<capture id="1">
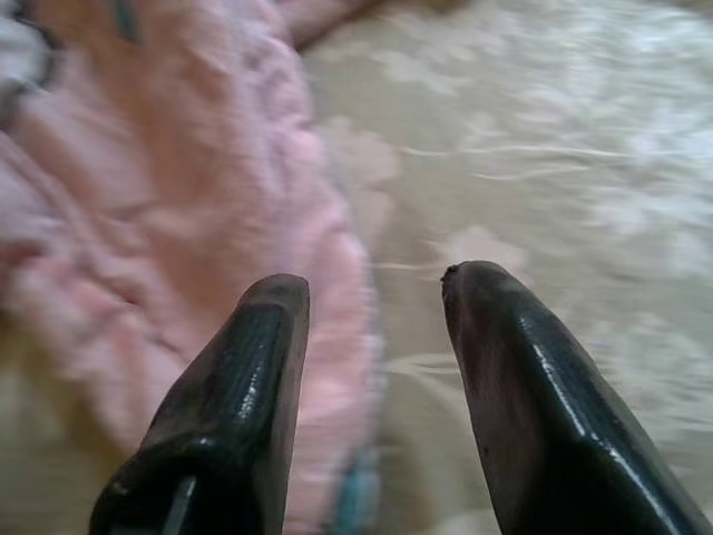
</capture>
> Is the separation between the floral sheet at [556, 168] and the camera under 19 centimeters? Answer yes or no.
No
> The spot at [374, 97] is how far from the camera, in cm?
27.8 centimeters from the camera.
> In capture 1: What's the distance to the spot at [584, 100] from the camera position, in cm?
Around 27.8 centimeters.
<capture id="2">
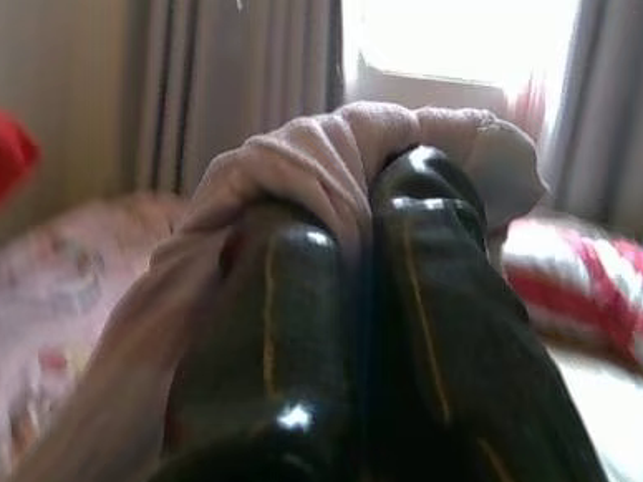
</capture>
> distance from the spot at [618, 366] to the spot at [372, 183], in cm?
It comes to 122.3 centimeters.
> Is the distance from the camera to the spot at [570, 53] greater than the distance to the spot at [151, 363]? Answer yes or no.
Yes
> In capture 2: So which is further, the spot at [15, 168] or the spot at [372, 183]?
I'd go with the spot at [15, 168].
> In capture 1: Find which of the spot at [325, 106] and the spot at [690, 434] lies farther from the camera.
The spot at [325, 106] is further.
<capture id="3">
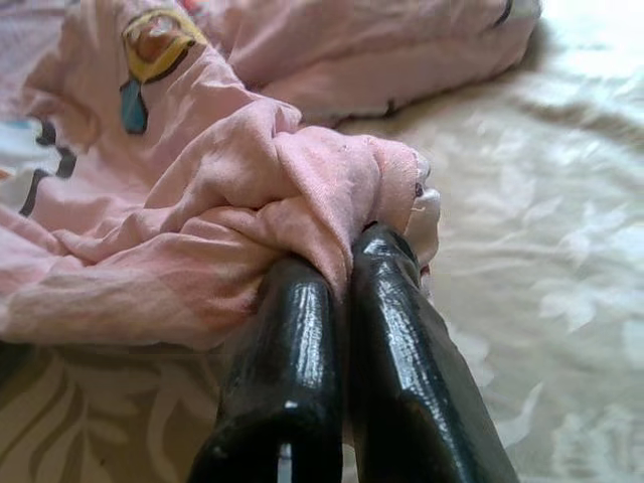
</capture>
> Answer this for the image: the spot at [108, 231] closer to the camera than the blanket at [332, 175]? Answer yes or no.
No
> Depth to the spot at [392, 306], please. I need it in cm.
I'd say 6.4 centimeters.
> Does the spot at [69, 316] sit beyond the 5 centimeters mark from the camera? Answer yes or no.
Yes
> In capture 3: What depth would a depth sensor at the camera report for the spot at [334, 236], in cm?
Around 7.9 centimeters.
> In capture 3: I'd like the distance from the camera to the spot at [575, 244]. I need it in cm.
Roughly 24.5 centimeters.
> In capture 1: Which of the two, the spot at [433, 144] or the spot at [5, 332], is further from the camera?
Farther: the spot at [433, 144]
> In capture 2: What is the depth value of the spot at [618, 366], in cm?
118.6 centimeters or so.
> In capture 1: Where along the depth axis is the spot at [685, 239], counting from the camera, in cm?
22.5 centimeters or so.
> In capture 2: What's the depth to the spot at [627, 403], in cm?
That's 107.0 centimeters.
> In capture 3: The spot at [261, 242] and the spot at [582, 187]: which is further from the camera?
My answer is the spot at [582, 187].
